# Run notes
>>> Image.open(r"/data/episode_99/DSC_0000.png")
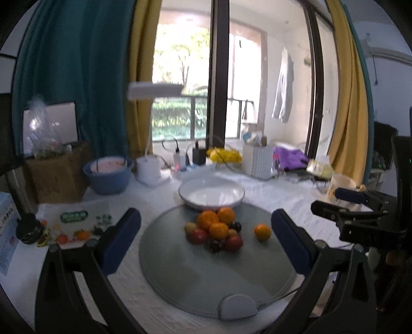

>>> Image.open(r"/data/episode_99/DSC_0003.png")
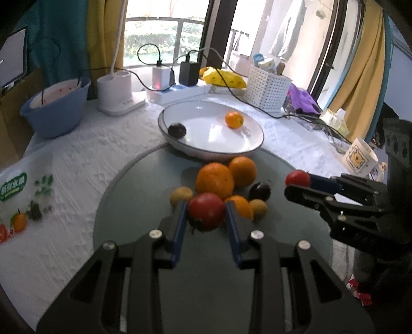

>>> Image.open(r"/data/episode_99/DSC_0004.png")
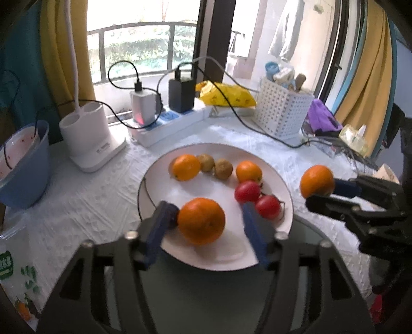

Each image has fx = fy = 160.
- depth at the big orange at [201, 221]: 4.8 inches
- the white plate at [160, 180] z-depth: 7.4 inches
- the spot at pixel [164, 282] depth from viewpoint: 4.6 inches
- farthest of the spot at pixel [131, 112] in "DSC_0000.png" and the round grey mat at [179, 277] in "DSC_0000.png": the spot at pixel [131, 112] in "DSC_0000.png"
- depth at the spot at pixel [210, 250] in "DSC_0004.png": 5.6 inches
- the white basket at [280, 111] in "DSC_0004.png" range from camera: 10.8 inches
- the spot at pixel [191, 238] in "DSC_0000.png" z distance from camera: 10.6 inches
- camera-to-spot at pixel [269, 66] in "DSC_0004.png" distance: 10.2 inches
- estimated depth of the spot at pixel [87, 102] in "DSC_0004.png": 8.3 inches
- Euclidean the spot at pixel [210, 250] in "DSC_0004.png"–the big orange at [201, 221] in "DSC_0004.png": 1.8 inches
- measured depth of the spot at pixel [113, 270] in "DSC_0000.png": 2.5 inches
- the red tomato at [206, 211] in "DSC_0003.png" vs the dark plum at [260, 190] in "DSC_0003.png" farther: the dark plum
